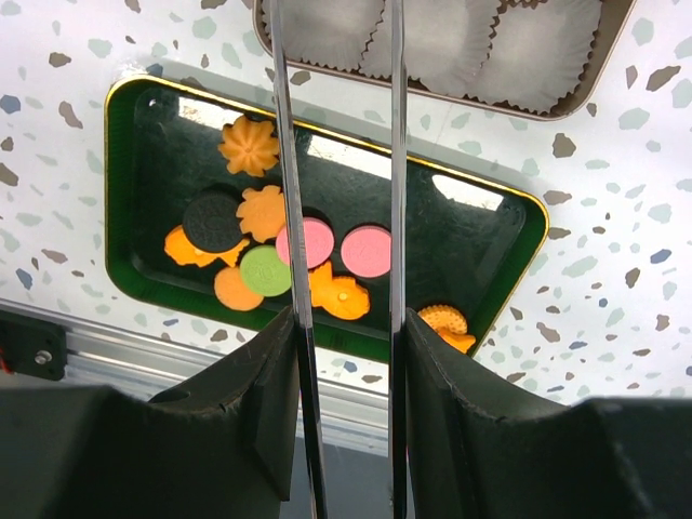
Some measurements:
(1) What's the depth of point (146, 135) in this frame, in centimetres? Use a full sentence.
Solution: In camera coordinates, point (146, 135) has a depth of 30.0 cm.
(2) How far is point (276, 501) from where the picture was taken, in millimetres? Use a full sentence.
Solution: Point (276, 501) is at a depth of 94 mm.
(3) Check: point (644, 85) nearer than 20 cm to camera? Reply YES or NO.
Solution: NO.
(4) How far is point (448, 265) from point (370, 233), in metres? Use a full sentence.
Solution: The distance from point (448, 265) to point (370, 233) is 0.073 m.
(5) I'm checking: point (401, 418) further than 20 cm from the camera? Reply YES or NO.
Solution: NO.
